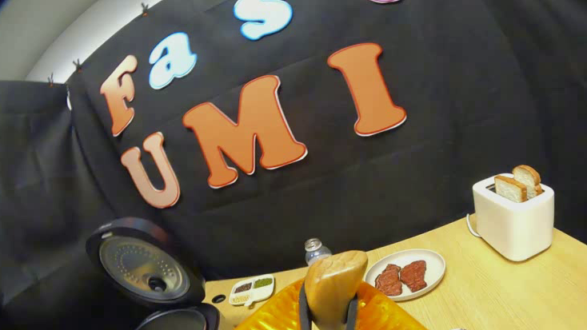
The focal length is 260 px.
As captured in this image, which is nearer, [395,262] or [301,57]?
[395,262]

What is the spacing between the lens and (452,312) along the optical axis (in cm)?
33.1

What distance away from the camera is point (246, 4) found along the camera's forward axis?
711mm

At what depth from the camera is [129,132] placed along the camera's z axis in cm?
90.8

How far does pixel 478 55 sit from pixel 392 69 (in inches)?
12.06

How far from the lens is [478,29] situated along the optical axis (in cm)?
54.9

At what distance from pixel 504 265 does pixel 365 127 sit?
21.92 inches

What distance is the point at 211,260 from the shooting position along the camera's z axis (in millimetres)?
943

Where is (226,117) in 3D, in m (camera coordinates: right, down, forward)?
(-0.219, -0.174, 0.797)

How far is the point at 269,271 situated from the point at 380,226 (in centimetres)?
45.3

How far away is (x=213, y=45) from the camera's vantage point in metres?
0.763

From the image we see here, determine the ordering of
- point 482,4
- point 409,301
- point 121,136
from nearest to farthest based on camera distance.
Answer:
point 409,301 < point 482,4 < point 121,136

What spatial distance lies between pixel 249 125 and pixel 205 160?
0.215 m

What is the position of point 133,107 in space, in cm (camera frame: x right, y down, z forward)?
(-67.2, -26.2, 88.3)

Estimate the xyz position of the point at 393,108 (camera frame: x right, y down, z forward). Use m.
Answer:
(0.282, -0.186, 0.675)

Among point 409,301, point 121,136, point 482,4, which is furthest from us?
point 121,136

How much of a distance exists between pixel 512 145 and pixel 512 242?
17.45 inches

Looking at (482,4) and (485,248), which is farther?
(482,4)

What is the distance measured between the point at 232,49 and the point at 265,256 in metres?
0.825

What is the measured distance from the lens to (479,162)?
634 mm

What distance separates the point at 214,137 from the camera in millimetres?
819

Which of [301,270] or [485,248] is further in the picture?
[301,270]

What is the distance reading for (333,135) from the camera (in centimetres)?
73.3
